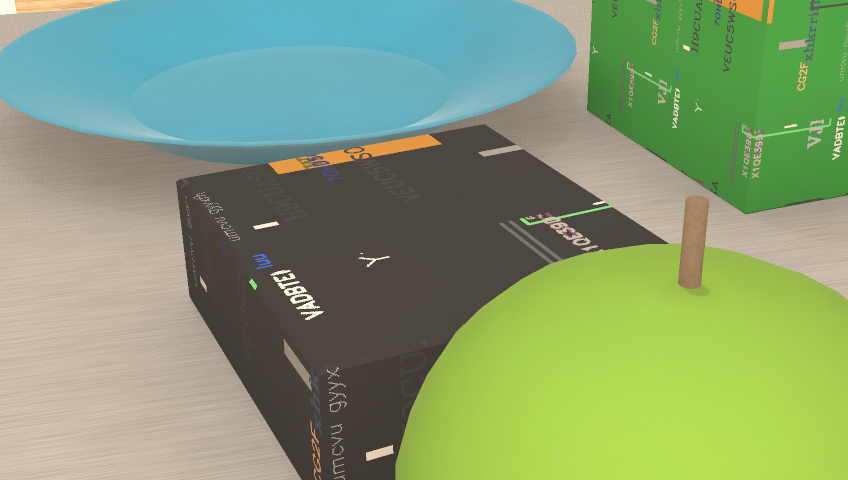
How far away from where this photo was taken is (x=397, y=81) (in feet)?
1.261

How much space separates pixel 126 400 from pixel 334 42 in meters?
0.229

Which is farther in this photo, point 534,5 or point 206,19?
point 534,5

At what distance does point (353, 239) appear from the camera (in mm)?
216

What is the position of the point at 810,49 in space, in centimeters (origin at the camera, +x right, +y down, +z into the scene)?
(9.4, -4.6, 27.9)

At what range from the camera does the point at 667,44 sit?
12.38 inches

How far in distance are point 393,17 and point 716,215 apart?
178mm

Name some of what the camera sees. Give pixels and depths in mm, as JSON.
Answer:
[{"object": "plate", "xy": [280, 71], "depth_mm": 396}]

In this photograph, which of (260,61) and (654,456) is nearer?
(654,456)

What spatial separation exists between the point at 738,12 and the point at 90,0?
63.85 inches

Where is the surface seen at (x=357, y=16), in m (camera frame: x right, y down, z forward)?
(-0.025, -0.084, 0.433)

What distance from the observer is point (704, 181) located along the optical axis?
30.8cm

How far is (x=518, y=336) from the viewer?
128 millimetres

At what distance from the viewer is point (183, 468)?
0.202 m

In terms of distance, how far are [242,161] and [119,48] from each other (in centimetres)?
10.1

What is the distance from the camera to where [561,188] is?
237mm

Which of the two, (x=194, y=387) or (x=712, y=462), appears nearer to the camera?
(x=712, y=462)

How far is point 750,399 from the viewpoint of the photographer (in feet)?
0.376
